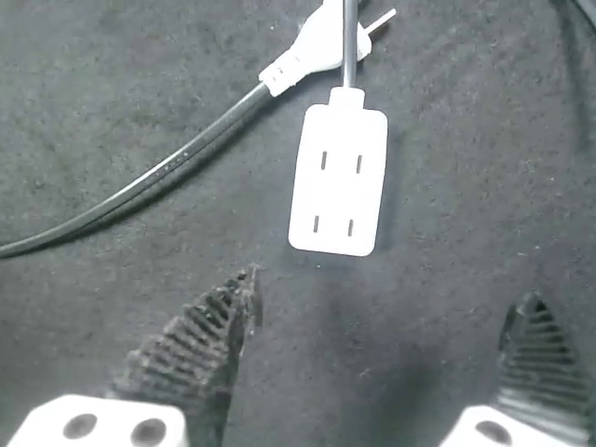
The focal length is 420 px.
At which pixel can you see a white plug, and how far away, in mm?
[322, 47], 152 mm

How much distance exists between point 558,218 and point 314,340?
0.106 m

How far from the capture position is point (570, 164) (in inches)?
6.33

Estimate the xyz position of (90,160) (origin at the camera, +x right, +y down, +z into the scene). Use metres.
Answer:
(-0.079, -0.022, 0.167)

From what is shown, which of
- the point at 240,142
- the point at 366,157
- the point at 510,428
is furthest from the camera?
the point at 240,142

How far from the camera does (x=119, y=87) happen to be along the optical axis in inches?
6.46

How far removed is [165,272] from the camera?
17.0cm

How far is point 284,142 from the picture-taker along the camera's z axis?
0.164 m

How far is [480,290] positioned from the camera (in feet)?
0.546

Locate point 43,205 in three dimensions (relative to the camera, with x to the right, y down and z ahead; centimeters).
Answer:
(-9.9, -0.5, 16.9)

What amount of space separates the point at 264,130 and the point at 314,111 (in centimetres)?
2.7

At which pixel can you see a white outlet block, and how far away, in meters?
(337, 177), 0.145 meters

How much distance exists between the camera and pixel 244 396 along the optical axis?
0.173 m

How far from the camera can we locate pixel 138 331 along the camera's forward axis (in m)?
0.172

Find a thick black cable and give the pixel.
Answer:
(140, 187)

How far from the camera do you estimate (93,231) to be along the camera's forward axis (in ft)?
0.554

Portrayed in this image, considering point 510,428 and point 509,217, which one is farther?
point 509,217

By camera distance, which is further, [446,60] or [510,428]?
[446,60]

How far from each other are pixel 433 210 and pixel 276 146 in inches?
2.60

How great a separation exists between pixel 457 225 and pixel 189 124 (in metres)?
0.111
